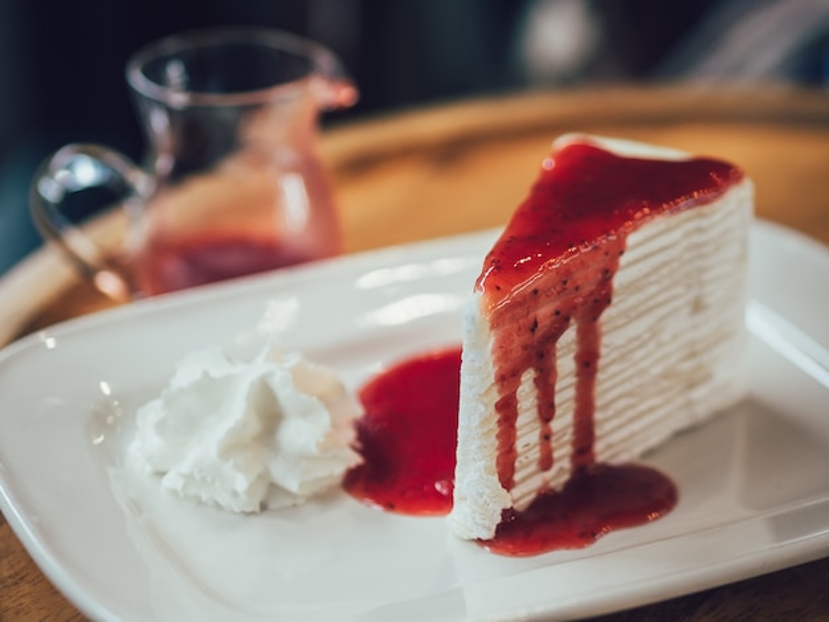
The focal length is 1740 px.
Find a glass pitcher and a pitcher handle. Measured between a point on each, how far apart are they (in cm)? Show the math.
Glass pitcher: pixel (208, 166), depth: about 49.6 cm
Pitcher handle: pixel (81, 179), depth: about 49.0 cm
Offset across the image: about 3.5 cm
Depth offset = 49.6 - 49.0 = 0.6 cm
Distance = sqrt(offset across the image^2 + depth offset^2) = sqrt(3.5^2 + 0.6^2) = 3.6 cm
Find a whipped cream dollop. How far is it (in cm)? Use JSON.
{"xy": [248, 430], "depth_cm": 40.2}
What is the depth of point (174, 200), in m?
0.50
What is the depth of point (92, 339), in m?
0.45
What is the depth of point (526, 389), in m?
0.39
